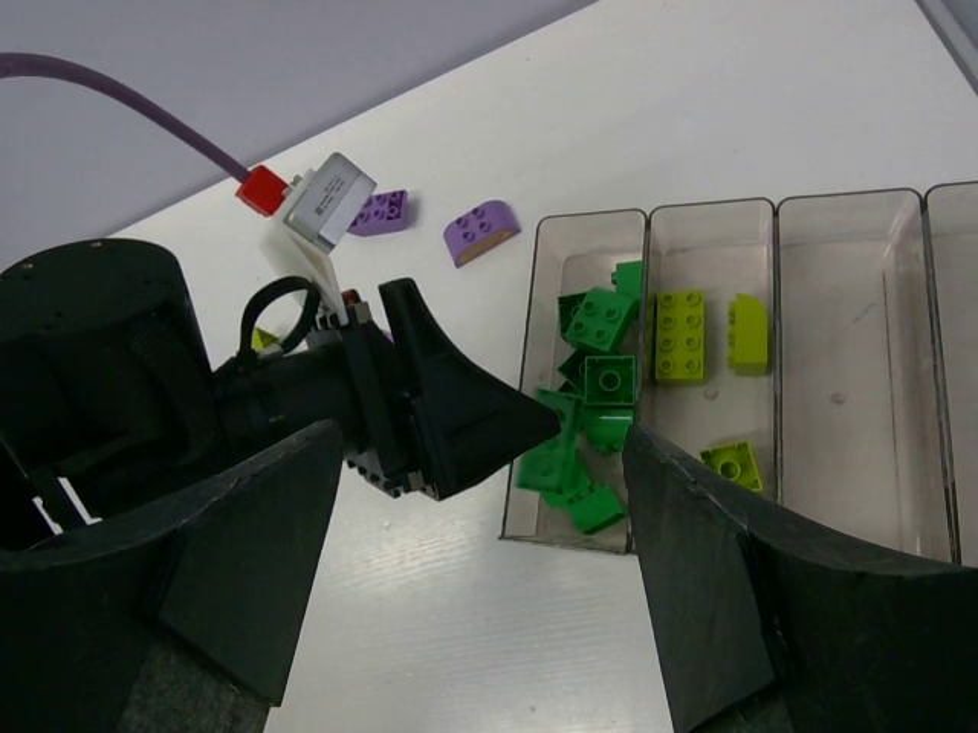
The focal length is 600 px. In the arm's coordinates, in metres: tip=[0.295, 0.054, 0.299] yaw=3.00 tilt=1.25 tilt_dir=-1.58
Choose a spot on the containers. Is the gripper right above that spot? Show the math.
Containers: pixel (844, 367)
Where the gripper would land: (663, 527)
Gap right in the image ~ 0.124 m
Gap up in the image ~ 0.096 m
Image right, in the arm's axes = (cos(yaw), sin(yaw)) = (cos(3.00), sin(3.00)) = (-0.990, 0.141)
Image up, in the arm's axes = (-sin(yaw), cos(yaw)) = (-0.141, -0.990)
Move = gap right * image right + gap up * image up = 0.124 * (-0.990, 0.141) + 0.096 * (-0.141, -0.990) = (-0.136, -0.078) m
New position = tip + move = (0.295, 0.054) + (-0.136, -0.078) = (0.159, -0.024) m
Length of the move = sqrt((-0.136)**2 + (-0.078)**2) = 0.157 m
Lined up (within 0.02 m)? 0.157 >= 0.02, so no
